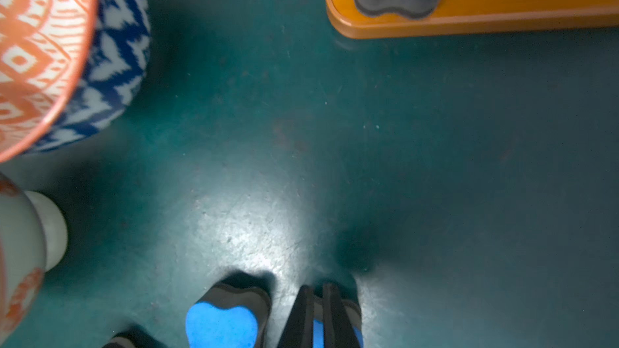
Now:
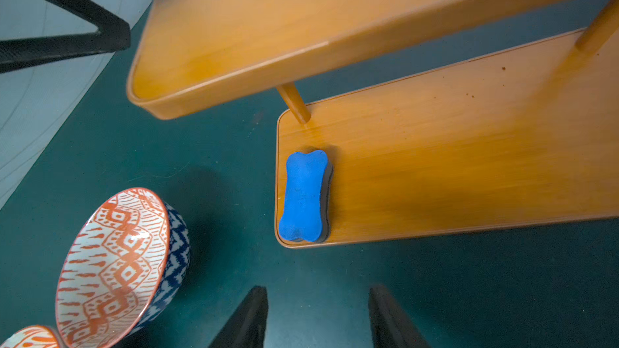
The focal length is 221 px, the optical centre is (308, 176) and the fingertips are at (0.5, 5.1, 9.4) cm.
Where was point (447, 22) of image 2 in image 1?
out of view
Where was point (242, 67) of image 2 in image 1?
out of view
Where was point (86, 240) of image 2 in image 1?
out of view
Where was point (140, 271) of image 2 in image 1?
[46, 60]
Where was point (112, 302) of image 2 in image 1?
out of view
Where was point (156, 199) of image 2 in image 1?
out of view
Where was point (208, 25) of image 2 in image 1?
out of view
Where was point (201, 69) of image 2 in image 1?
out of view
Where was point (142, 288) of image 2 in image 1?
[60, 90]
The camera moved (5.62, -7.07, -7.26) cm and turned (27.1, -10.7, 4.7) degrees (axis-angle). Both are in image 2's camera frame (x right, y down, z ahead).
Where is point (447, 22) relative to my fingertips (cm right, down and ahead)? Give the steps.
Match in image 1: out of view, so can't triangulate
Depth by eye ≈ 8.5 cm
Right of the camera ≈ 5.4 cm
Down from the camera ≈ -5.5 cm
From the fingertips = (right, down, depth) - fingertips = (5.4, -5.5, 8.5) - (0.5, 5.1, 9.4) = (4.9, -10.6, -0.9) cm
Between the fingers? no
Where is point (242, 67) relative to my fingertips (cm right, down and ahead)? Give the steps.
Match in image 1: out of view, so can't triangulate
Depth by eye ≈ 10.3 cm
Right of the camera ≈ -3.1 cm
Down from the camera ≈ -4.7 cm
From the fingertips = (right, down, depth) - fingertips = (-3.1, -4.7, 10.3) - (0.5, 5.1, 9.4) = (-3.6, -9.8, 0.9) cm
Between the fingers? no
